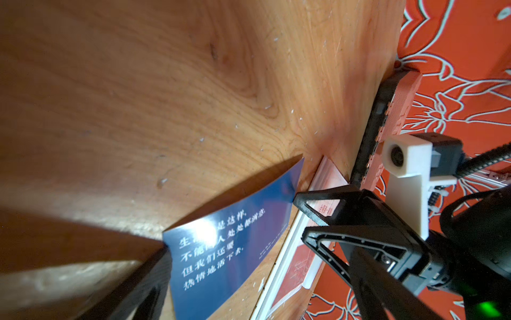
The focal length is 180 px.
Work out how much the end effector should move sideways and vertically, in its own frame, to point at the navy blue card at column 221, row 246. 26 mm to the left, then 22 mm down
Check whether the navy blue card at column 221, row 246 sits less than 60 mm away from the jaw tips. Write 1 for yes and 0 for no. 1
